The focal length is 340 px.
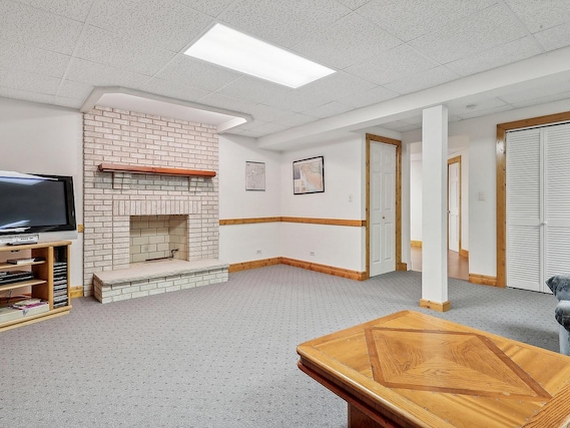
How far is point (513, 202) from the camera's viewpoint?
14.1 feet

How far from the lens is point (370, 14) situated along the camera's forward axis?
214 cm

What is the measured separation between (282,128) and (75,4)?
3.44 metres

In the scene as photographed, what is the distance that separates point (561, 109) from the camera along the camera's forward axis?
12.6 feet

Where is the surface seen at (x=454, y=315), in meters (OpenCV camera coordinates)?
(1.68, 1.01, 3.33)

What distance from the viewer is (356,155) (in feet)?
16.5

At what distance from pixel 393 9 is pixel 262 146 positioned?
3961 millimetres

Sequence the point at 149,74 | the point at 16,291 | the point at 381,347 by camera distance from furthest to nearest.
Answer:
the point at 16,291, the point at 149,74, the point at 381,347

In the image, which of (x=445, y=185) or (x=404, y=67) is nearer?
(x=404, y=67)

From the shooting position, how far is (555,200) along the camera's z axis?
394cm

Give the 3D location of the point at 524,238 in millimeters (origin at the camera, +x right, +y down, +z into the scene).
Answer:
(3013, 302, 4199)

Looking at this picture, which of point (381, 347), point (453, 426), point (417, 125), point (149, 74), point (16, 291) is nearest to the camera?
point (453, 426)

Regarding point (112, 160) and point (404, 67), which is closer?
point (404, 67)

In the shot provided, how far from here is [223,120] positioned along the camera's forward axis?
16.7 ft

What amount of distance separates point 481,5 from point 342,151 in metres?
3.23

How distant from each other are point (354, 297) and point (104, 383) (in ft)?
8.95

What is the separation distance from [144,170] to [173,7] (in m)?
2.70

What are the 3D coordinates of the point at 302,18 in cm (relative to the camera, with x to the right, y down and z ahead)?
(11, -126, 219)

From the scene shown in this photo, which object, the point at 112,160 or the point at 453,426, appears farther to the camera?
the point at 112,160

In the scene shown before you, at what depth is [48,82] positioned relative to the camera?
10.9 feet

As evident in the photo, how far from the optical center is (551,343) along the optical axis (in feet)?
8.63

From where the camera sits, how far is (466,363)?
1390 millimetres

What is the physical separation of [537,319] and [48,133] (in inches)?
219
